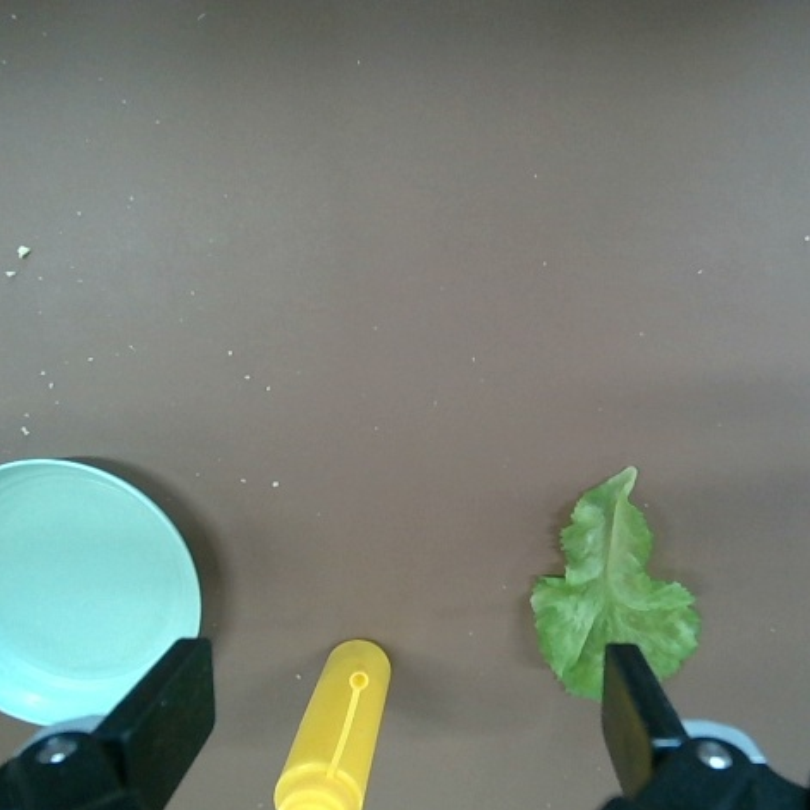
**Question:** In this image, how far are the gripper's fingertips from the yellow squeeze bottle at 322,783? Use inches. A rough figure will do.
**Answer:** 9 in

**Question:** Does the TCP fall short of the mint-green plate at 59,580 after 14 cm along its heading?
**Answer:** Yes

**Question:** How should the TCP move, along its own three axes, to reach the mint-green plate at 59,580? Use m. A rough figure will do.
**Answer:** 0.27 m to the left, 0.09 m down, 0.30 m forward

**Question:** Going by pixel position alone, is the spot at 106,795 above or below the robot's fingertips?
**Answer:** Below

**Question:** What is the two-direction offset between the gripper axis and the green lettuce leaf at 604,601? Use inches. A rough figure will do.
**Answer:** 5 in to the right, 4 in down

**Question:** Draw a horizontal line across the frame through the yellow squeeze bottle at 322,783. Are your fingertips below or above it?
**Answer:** Above

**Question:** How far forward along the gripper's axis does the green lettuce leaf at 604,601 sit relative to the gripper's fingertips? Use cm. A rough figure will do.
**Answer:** 29 cm

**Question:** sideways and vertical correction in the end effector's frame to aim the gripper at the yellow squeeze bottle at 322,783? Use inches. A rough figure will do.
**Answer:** 2 in to the left, 6 in down

